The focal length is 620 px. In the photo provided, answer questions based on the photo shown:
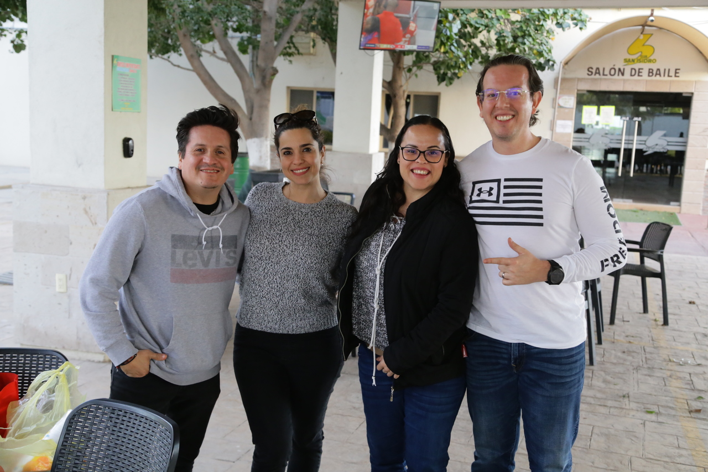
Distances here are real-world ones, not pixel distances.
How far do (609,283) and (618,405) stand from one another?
13.9ft

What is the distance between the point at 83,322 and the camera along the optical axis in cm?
473

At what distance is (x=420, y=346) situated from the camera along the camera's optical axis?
223cm

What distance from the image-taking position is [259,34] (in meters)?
13.6

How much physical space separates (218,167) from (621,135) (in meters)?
14.3

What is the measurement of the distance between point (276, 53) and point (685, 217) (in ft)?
33.1

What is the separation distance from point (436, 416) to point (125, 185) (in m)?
3.40

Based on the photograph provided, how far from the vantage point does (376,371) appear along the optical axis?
7.92 ft

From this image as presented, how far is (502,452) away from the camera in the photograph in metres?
2.46

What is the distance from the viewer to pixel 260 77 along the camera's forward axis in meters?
10.4

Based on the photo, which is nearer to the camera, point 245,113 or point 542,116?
point 245,113

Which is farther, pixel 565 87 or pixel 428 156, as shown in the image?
pixel 565 87

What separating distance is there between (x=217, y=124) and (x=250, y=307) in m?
0.75

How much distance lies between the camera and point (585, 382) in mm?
4855

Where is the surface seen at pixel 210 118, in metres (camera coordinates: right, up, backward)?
(-0.56, 0.46, -2.42)

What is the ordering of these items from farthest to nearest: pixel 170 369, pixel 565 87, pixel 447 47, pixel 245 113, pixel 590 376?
1. pixel 565 87
2. pixel 245 113
3. pixel 447 47
4. pixel 590 376
5. pixel 170 369

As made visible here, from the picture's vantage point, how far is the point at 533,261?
2152mm

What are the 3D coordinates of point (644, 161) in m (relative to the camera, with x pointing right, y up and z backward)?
(6.95, 1.78, -14.82)

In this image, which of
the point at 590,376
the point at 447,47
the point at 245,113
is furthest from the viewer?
the point at 245,113

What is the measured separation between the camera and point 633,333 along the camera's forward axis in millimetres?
6227

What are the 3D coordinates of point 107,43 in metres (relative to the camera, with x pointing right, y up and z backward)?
(-1.76, 1.38, -4.44)

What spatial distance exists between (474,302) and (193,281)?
3.56 feet

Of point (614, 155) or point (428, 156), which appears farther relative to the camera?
point (614, 155)
